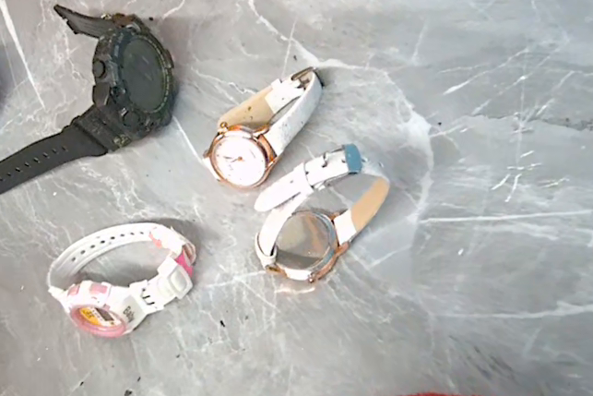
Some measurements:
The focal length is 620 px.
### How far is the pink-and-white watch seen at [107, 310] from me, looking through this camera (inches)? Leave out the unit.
10.7

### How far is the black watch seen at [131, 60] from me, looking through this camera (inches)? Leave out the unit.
12.3

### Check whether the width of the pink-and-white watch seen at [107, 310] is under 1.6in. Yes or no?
No

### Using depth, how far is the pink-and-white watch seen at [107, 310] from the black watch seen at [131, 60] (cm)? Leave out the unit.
11.8

